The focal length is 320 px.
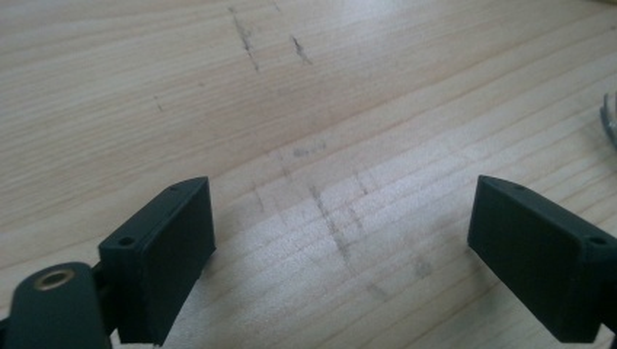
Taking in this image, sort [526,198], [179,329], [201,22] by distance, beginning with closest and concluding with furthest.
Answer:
1. [526,198]
2. [179,329]
3. [201,22]

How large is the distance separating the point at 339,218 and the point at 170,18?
12.5 centimetres

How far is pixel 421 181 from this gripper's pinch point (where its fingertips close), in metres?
0.032

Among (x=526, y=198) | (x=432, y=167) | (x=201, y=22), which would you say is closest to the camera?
(x=526, y=198)

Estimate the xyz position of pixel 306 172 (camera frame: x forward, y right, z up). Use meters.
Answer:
(0.117, -0.001, 0.001)

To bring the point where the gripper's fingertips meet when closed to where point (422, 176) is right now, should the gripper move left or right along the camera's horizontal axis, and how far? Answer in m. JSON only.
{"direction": "right", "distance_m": 0.032}

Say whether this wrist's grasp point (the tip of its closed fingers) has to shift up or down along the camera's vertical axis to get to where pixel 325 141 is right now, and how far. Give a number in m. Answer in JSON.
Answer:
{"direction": "up", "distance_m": 0.020}

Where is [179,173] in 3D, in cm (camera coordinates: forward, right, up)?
(11.7, -4.8, 0.0)

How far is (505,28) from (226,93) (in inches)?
5.15

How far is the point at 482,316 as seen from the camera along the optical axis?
0.317 ft

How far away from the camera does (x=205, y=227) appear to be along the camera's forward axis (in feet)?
0.283

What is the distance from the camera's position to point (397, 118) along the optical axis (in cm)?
12.6

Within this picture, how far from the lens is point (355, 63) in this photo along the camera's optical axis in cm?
13.7

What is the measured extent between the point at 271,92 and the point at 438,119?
0.225 ft

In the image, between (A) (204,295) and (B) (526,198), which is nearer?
(B) (526,198)

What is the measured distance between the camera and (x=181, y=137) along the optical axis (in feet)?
0.404

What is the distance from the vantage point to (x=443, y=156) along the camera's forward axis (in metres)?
0.119

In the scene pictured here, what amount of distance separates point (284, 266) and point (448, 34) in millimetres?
126

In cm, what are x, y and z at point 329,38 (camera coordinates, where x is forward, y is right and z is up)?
(14.3, 0.9, 6.2)

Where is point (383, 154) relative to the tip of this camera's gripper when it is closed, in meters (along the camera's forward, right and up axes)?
(0.006, 0.019, 0.015)

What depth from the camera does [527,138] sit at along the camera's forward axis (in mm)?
122

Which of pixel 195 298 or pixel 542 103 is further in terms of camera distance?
pixel 542 103

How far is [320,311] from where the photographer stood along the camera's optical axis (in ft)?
0.321

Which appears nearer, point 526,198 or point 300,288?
point 526,198

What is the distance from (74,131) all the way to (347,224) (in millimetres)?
113

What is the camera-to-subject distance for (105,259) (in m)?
0.060

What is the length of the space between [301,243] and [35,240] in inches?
3.60
